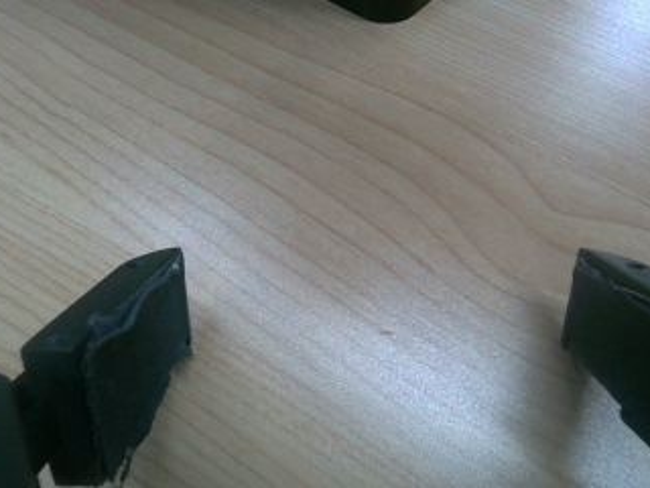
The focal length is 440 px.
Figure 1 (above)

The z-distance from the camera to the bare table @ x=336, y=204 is 120 mm.
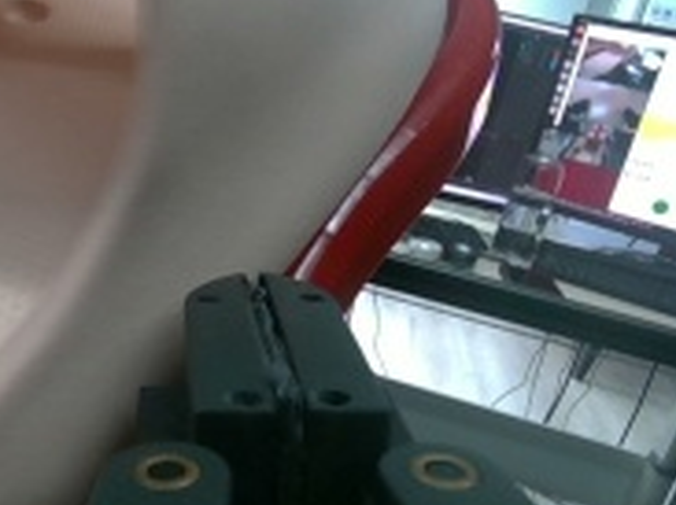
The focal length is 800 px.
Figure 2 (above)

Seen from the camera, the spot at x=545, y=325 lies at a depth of 1001 mm.
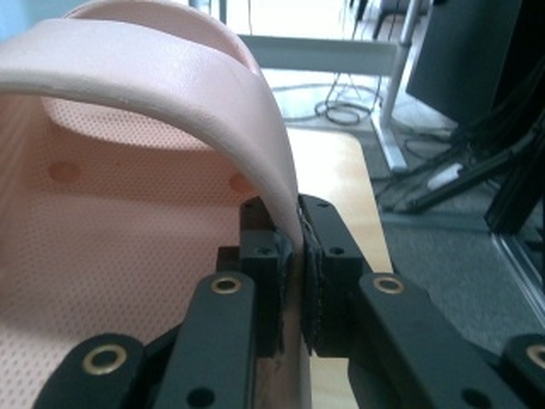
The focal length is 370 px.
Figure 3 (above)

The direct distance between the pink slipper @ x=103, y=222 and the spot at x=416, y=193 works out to 1404 mm.
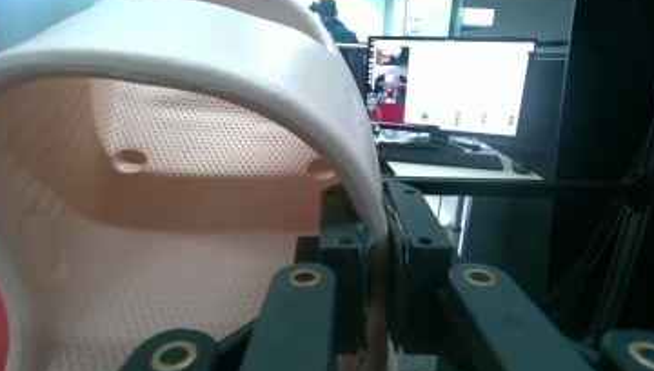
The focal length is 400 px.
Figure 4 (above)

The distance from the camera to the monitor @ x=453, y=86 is 1511 mm.
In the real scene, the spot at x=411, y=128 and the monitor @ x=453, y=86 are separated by 224 mm, point to point.
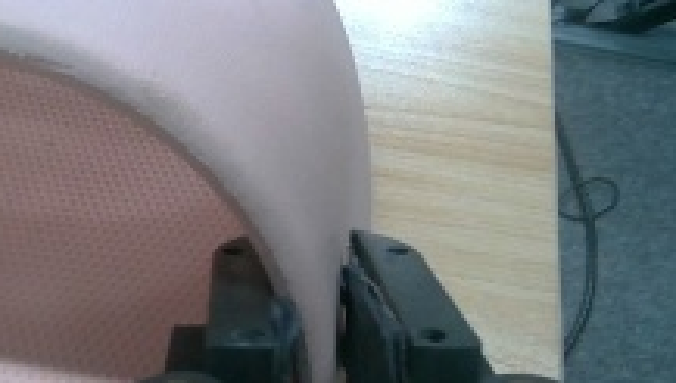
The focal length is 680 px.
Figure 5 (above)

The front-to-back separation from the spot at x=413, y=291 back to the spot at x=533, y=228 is 81 mm.
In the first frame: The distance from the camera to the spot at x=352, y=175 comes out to 124 mm.
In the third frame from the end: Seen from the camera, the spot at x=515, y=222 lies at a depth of 1267 mm.
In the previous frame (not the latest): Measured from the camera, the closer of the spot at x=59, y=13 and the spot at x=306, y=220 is the spot at x=306, y=220.
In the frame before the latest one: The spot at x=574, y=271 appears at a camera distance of 1304 mm.
